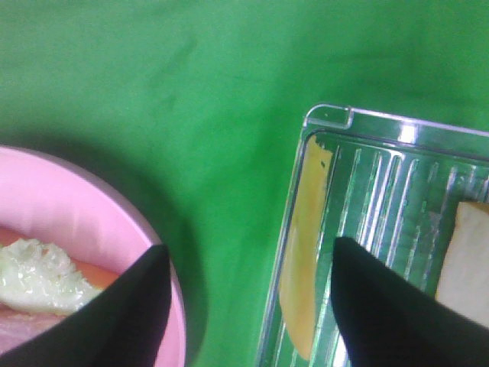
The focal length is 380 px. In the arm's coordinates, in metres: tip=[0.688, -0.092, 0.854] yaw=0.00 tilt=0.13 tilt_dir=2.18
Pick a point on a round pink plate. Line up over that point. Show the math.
Round pink plate: pixel (53, 202)
Where the gripper would land: (254, 174)
Offset right in the picture ≈ -0.119 m
Offset up in the picture ≈ -0.018 m
Picture right, in the arm's axes = (cos(yaw), sin(yaw)) = (cos(0.00), sin(0.00)) = (1.000, 0.000)
Picture up, in the arm's axes = (-sin(yaw), cos(yaw)) = (0.000, 1.000)
Move = offset right * picture right + offset up * picture up = -0.119 * (1.000, 0.000) + (-0.018) * (0.000, 1.000) = (-0.119, -0.018) m
New position = tip + move = (0.688, -0.092) + (-0.119, -0.018) = (0.569, -0.110) m
Distance to move = sqrt((-0.119)^2 + (-0.018)^2) = 0.120 m
Lined up to begin with (within 0.02 m)? 0.120 >= 0.02, so no
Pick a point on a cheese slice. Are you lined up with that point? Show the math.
Cheese slice: pixel (298, 275)
Where the gripper would land: (254, 174)
Offset right in the picture ≈ 0.020 m
Offset up in the picture ≈ -0.019 m
Picture right, in the arm's axes = (cos(yaw), sin(yaw)) = (cos(0.00), sin(0.00)) = (1.000, 0.000)
Picture up, in the arm's axes = (-sin(yaw), cos(yaw)) = (0.000, 1.000)
Move = offset right * picture right + offset up * picture up = 0.020 * (1.000, 0.000) + (-0.019) * (0.000, 1.000) = (0.020, -0.019) m
New position = tip + move = (0.688, -0.092) + (0.020, -0.019) = (0.708, -0.111) m
Distance to move = sqrt(0.020^2 + (-0.019)^2) = 0.028 m
Lined up (within 0.02 m)? 0.028 >= 0.02, so no
